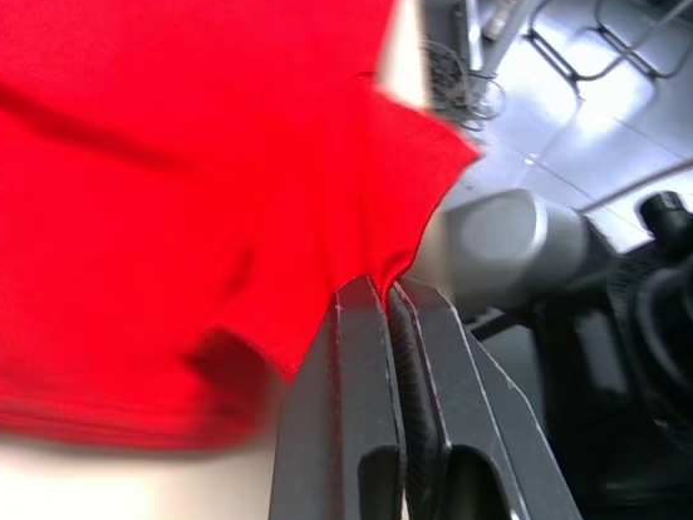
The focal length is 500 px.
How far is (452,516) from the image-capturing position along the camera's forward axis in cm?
6.2

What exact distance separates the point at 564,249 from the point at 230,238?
0.978ft

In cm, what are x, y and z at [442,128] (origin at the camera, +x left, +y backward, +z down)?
(-2.5, -13.0, -3.5)

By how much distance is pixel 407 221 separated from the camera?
0.105 metres

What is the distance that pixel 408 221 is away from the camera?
10.5cm

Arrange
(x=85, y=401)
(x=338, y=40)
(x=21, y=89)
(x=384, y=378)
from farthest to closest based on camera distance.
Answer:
(x=338, y=40), (x=21, y=89), (x=85, y=401), (x=384, y=378)

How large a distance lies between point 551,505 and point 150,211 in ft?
0.430

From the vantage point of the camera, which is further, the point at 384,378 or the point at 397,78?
the point at 397,78

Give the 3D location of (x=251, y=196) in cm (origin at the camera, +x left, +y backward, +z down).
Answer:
(3.1, -15.8, -2.1)

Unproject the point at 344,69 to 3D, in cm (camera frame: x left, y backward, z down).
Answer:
(0.1, -20.5, -8.0)

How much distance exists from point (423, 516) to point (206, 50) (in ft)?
0.597

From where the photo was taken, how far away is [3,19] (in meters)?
0.172

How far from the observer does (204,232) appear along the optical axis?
0.482 feet

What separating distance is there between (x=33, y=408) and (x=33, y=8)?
155 millimetres

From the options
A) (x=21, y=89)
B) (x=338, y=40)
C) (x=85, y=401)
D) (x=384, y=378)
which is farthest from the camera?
(x=338, y=40)

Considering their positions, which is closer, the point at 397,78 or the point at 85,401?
the point at 85,401

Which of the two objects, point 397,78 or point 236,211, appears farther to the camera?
point 397,78

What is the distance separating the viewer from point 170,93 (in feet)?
0.568

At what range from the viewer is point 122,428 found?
0.371ft

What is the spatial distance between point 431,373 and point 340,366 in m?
0.012

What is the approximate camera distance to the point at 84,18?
0.181 meters

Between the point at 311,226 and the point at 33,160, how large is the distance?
9.8 centimetres

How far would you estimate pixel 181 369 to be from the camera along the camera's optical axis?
0.395ft
